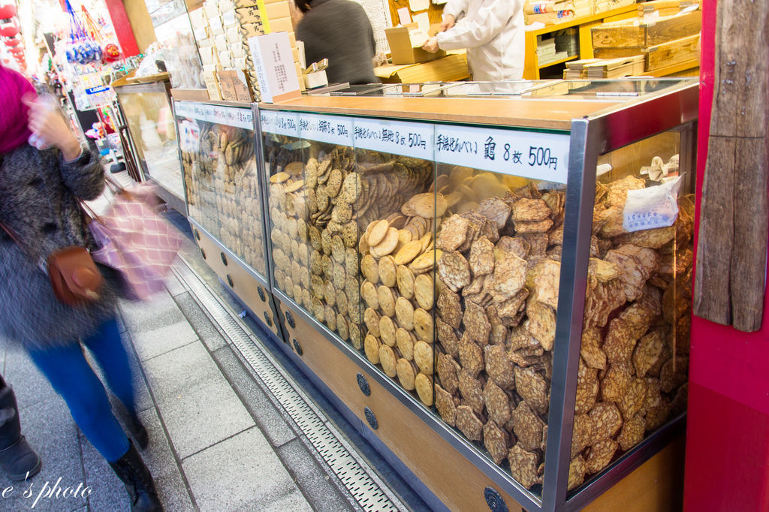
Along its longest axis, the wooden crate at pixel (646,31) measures 1.7 feet.
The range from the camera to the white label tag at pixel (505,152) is 3.1 feet.
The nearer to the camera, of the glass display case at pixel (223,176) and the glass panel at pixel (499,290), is the glass panel.
